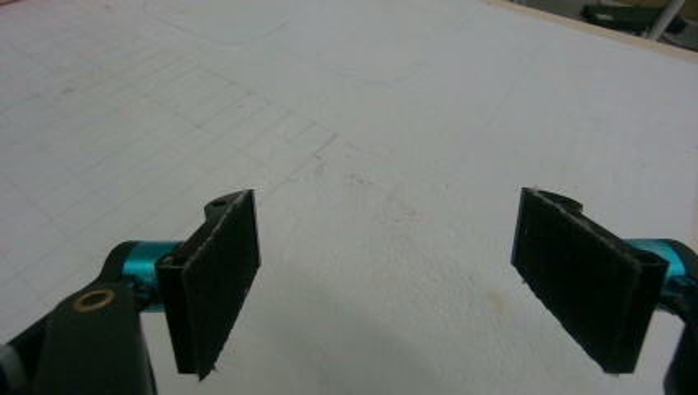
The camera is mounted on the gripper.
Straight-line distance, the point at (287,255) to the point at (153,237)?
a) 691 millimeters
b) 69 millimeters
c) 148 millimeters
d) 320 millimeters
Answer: b) 69 millimeters
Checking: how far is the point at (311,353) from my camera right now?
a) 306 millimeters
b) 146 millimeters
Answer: b) 146 millimeters
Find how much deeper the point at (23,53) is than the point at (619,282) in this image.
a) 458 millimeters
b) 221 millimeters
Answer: b) 221 millimeters
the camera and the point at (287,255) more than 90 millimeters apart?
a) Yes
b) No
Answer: a) Yes
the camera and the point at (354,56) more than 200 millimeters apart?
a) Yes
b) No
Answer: a) Yes
